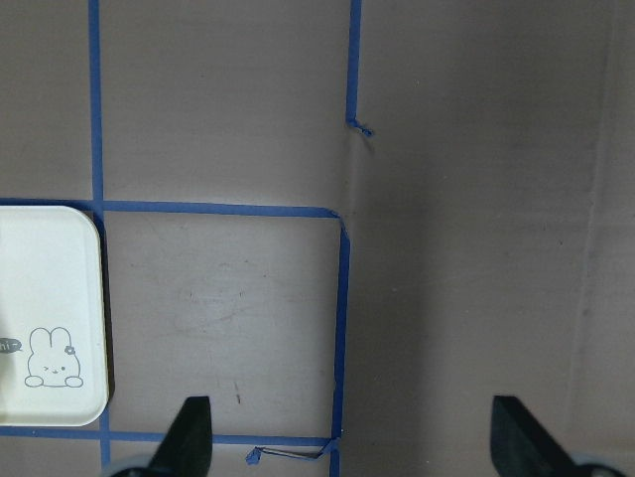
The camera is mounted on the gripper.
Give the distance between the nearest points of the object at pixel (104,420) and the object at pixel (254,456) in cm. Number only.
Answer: 14.2
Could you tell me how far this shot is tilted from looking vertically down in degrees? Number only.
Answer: 8
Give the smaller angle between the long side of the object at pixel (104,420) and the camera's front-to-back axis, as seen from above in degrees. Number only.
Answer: 4
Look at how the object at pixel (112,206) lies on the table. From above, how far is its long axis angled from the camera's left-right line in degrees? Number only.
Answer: 2
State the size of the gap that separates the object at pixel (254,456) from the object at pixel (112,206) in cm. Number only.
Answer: 23.3
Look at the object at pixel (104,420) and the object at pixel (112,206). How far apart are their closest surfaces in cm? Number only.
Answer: 20.5
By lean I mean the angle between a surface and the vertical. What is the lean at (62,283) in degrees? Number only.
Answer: 89
